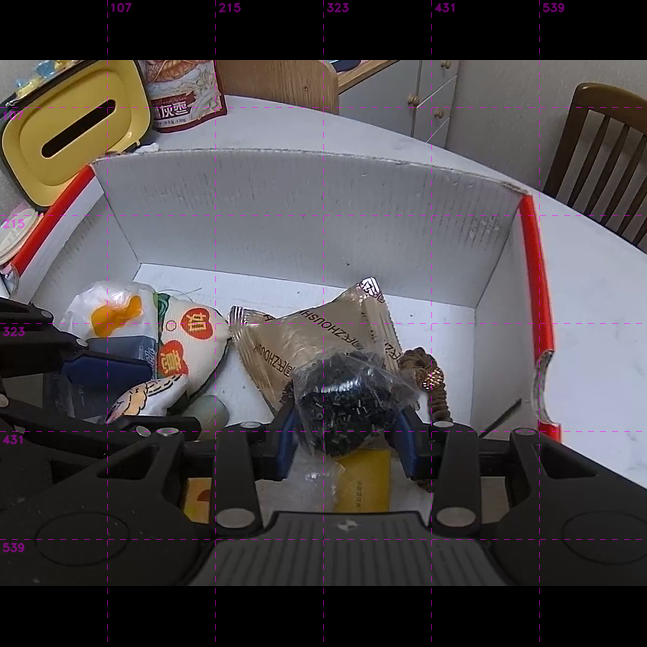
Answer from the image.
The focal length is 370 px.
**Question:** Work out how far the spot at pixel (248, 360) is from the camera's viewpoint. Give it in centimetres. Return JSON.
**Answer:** {"answer_cm": 21.3}

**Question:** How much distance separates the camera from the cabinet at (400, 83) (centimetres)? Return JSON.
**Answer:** {"answer_cm": 55.0}

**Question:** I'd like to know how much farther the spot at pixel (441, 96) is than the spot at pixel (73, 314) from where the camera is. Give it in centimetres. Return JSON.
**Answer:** {"answer_cm": 58.7}

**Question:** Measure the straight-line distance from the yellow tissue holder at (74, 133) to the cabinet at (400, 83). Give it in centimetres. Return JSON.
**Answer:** {"answer_cm": 52.0}

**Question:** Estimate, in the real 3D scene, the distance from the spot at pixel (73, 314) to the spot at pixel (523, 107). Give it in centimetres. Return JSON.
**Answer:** {"answer_cm": 104.3}

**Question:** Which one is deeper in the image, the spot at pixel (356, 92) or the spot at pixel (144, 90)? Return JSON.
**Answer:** {"answer": "spot at pixel (356, 92)"}

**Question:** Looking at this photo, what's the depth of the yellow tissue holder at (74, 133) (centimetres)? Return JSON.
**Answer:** {"answer_cm": 30.8}

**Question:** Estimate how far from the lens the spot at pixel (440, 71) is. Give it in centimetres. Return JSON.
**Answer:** {"answer_cm": 67.8}

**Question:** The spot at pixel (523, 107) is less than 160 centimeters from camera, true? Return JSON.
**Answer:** {"answer": true}

